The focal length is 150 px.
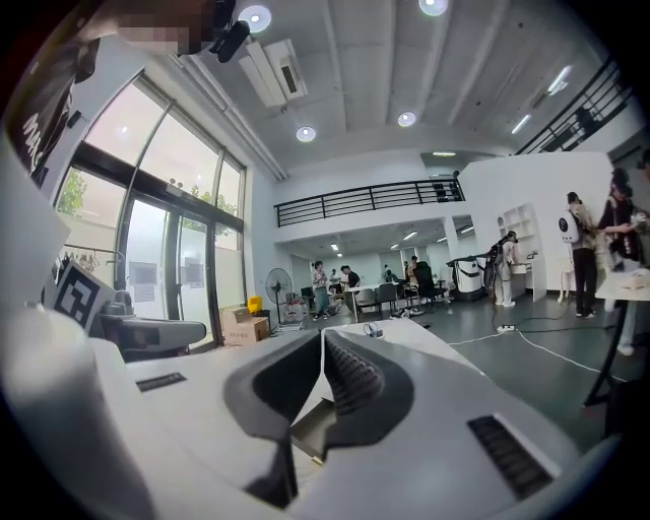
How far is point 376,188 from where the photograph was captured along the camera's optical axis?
4.436 meters

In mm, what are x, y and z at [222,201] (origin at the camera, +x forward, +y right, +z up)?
(3118, -2469, 1276)

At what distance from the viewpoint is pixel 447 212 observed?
378.7 centimetres

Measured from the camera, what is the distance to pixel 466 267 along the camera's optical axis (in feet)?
9.522

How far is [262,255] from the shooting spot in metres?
3.827

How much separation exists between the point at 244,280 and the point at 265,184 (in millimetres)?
2998

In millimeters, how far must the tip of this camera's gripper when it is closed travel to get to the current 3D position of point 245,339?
2861

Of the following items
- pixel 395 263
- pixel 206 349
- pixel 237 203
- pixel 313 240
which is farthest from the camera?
pixel 395 263

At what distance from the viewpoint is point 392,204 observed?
4.324 m

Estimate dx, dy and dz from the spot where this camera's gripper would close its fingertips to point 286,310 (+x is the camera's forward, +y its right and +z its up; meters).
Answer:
(3.943, -1.108, -1.475)

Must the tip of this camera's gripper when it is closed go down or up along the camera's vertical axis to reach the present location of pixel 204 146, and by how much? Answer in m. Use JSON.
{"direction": "up", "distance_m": 2.463}

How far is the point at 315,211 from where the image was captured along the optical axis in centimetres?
470.7

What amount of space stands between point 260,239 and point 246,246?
0.481 m

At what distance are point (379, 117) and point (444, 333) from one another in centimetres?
628.0

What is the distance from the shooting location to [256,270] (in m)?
3.471

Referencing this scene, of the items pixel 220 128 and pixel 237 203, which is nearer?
pixel 220 128

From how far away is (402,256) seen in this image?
690.6 cm

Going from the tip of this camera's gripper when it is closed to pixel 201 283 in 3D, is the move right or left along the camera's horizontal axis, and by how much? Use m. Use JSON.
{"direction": "left", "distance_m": 2.207}

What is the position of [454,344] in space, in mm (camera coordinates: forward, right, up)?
(1474, 1652, -1162)

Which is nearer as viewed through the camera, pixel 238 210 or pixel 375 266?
pixel 238 210

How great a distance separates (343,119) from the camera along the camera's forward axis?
158.71 inches

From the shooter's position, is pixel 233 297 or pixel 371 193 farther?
pixel 371 193

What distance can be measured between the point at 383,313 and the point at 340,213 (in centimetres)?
307.9

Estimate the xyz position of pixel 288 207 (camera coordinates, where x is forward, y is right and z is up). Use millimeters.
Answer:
(4871, -1261, 1580)

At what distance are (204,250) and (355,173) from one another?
184.32 inches

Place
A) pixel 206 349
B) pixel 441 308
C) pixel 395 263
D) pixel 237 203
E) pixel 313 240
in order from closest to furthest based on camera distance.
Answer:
pixel 206 349 → pixel 441 308 → pixel 237 203 → pixel 313 240 → pixel 395 263

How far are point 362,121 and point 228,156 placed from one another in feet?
14.430
